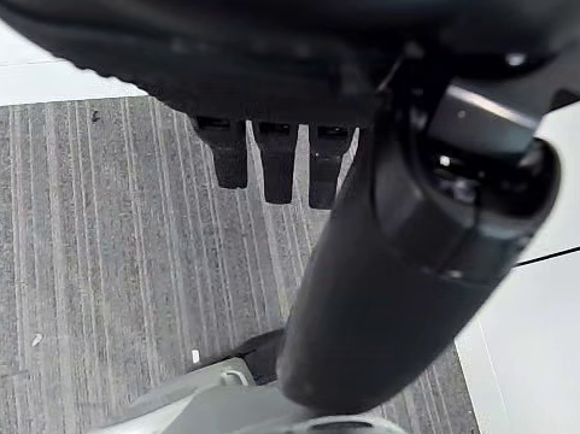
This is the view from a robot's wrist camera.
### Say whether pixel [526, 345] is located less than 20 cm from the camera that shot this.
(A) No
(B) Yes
A

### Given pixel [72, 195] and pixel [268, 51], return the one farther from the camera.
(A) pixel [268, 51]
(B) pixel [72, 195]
B

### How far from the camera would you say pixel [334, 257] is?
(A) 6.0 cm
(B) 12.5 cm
A

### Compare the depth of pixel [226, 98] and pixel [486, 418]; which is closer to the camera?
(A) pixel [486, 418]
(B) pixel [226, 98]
B

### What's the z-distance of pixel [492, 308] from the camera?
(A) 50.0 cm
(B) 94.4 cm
A

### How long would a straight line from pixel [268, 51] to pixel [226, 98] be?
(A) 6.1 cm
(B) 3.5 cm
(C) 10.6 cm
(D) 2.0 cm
D

